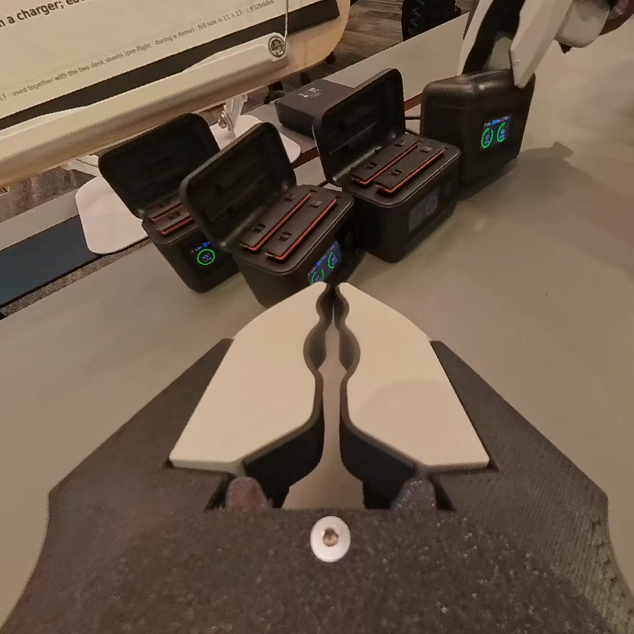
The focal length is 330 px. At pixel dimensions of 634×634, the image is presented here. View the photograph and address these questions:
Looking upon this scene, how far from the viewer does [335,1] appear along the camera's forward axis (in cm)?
23.3

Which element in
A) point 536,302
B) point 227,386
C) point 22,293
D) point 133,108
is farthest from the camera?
point 22,293

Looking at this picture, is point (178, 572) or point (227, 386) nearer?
point (178, 572)

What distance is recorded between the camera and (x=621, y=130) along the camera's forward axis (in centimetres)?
25.9

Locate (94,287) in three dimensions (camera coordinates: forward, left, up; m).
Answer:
(0.283, 0.181, 0.025)

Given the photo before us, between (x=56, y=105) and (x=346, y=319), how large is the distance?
237 millimetres

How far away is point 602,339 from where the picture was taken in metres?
0.165

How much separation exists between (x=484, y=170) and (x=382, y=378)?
0.225 m

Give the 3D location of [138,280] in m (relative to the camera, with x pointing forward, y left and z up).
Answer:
(0.277, 0.143, 0.030)

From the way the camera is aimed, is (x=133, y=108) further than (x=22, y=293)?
No

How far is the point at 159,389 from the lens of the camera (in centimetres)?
20.9

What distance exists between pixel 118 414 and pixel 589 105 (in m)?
0.459

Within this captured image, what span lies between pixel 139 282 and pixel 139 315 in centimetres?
3.8

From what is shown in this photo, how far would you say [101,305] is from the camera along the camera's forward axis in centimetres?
26.8

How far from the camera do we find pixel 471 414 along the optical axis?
0.237 ft

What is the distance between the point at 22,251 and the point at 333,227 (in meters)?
0.332

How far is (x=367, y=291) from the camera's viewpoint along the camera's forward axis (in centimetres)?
21.9

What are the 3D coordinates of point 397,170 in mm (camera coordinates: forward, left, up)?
(198, -50, 90)

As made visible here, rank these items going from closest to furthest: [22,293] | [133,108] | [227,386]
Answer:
[227,386] < [133,108] < [22,293]

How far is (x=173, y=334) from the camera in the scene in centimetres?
23.4

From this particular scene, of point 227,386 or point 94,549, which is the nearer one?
point 94,549

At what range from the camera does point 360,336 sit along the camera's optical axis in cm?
9.6

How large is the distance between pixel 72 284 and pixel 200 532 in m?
0.311
